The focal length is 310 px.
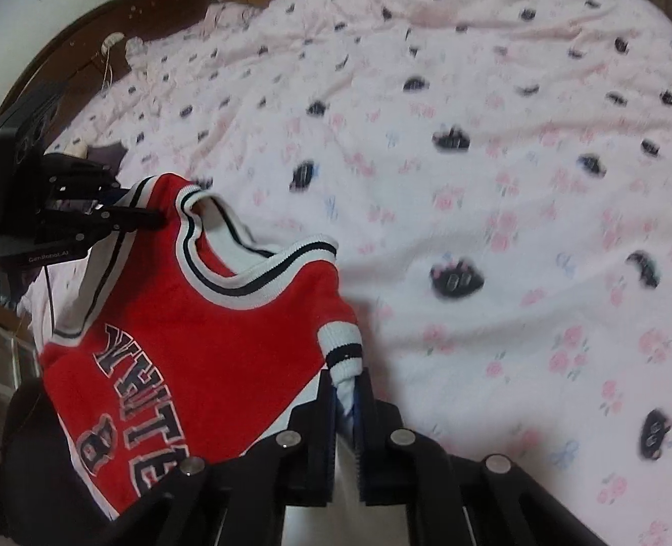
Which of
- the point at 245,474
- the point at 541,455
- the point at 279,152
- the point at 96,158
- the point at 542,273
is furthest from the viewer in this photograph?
the point at 96,158

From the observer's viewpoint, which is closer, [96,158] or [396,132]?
[396,132]

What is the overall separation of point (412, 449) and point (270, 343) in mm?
95

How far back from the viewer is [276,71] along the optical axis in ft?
1.63

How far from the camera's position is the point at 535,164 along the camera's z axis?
201mm

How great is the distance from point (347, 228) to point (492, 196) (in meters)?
0.11

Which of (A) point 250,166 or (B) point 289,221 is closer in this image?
(B) point 289,221

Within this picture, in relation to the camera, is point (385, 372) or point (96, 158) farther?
point (96, 158)

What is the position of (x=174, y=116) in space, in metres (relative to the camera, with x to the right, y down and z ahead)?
(-0.347, -0.346, 0.551)

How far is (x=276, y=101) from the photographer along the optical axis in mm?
388

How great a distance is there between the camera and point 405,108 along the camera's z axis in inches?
11.14

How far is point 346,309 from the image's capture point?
0.419 ft

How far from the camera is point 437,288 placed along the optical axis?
0.18m

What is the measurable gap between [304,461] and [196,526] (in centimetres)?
3.3

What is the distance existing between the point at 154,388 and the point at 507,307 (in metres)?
0.22

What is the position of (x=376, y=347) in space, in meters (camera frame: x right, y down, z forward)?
(0.023, 0.041, 0.170)

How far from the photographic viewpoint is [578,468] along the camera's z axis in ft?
0.34

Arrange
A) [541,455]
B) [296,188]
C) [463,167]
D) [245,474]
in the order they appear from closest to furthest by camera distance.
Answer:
[245,474]
[541,455]
[463,167]
[296,188]

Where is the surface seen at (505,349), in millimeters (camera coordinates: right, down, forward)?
(92, 40, 150)

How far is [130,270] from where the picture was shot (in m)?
0.21

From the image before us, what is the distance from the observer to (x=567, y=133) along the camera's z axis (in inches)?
8.44

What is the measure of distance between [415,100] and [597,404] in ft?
1.03

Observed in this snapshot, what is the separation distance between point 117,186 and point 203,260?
117 millimetres
